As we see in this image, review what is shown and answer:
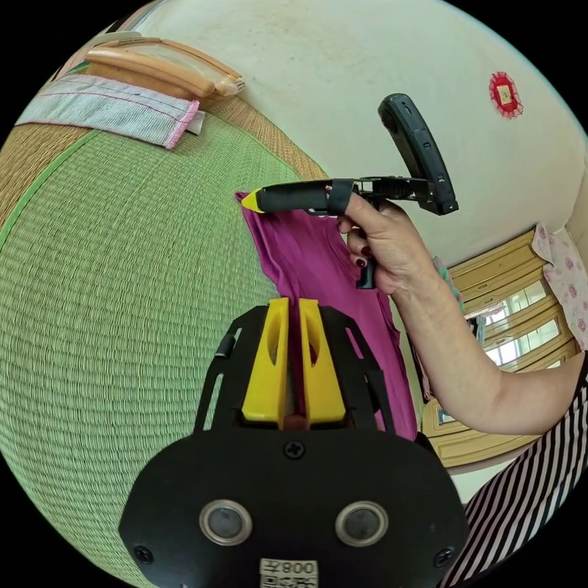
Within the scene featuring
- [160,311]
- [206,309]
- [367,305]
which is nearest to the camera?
[160,311]

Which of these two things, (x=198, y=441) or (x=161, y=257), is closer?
(x=198, y=441)

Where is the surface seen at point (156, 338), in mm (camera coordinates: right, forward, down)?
(-109, 123, 33)

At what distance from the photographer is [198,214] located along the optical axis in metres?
0.199

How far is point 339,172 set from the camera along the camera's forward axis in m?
0.799

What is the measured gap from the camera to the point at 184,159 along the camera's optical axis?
20.5 centimetres

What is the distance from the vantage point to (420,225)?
111.0 centimetres

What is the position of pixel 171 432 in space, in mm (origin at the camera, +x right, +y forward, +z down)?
(-94, 100, 103)

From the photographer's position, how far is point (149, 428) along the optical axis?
0.292 ft

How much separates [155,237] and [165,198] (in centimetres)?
5.7

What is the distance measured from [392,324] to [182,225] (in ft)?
2.369

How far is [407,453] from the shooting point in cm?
3.9

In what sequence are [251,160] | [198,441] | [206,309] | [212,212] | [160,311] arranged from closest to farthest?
1. [198,441]
2. [160,311]
3. [206,309]
4. [212,212]
5. [251,160]

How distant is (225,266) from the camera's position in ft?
0.674

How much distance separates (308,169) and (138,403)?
79.2 centimetres

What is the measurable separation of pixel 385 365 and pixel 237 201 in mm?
528

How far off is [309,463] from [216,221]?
9.78 inches

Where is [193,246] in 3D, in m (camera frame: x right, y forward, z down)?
(-0.106, 0.181, -0.051)

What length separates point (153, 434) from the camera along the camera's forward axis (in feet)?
0.291

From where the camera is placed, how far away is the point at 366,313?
1.650 feet

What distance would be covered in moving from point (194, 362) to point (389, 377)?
1.703 feet

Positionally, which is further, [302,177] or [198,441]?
[302,177]

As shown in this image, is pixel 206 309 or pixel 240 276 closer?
pixel 206 309
